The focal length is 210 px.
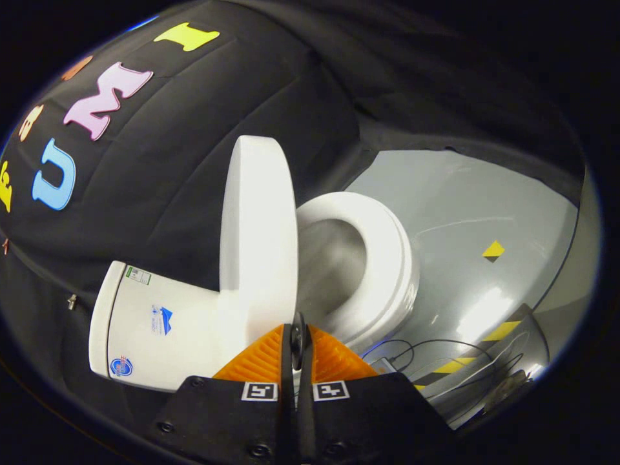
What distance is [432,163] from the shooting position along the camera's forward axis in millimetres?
694

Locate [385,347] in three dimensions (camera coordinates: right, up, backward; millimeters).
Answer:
(220, -366, -489)

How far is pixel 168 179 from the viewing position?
2.058 ft

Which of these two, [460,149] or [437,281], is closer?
[437,281]

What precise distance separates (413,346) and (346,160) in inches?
35.54

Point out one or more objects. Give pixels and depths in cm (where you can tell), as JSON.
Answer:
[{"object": "open bowl", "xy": [329, 264]}, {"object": "seat ring", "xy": [391, 258]}, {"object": "tank", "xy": [161, 323], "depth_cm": 30.1}, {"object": "small yellow-and-black marker", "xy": [493, 250]}]

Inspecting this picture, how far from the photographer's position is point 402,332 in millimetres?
491

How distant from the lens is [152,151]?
0.538m

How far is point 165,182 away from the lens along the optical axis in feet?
2.050

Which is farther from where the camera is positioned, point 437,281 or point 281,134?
point 281,134

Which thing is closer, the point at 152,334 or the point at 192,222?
the point at 152,334

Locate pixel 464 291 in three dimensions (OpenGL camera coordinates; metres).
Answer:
(0.418, -0.173, -0.433)

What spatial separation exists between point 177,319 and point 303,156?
795 mm

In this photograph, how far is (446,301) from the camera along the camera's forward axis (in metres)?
0.456

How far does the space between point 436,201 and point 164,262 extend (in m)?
1.144

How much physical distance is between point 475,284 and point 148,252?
1.205 meters

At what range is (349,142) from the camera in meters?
0.902

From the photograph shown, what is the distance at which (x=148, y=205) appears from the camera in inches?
24.99
